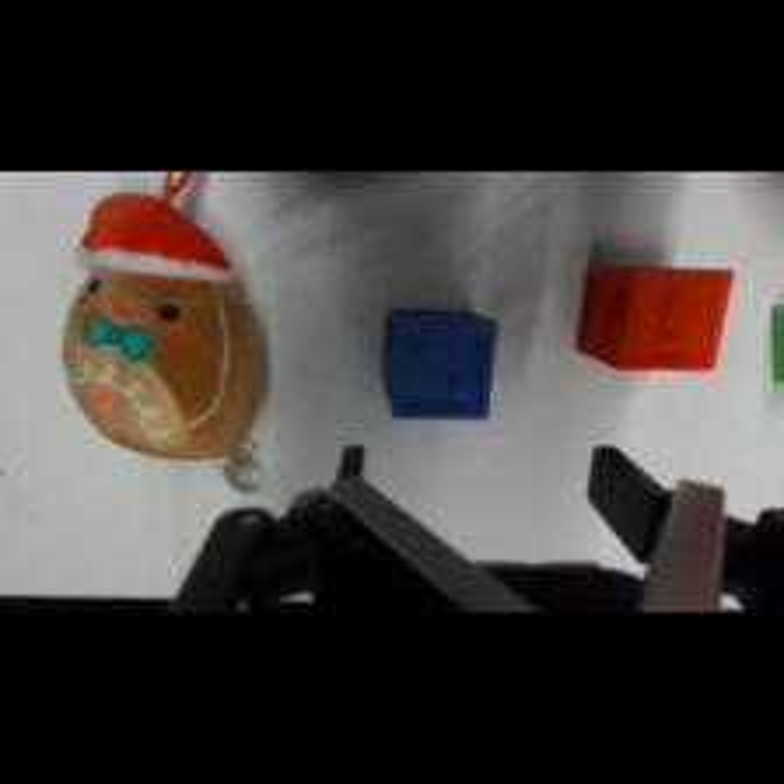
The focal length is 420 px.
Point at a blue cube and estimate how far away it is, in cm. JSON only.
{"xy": [439, 365], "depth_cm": 23.0}
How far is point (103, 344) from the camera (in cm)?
19.4
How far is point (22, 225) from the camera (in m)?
0.245
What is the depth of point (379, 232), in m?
0.257
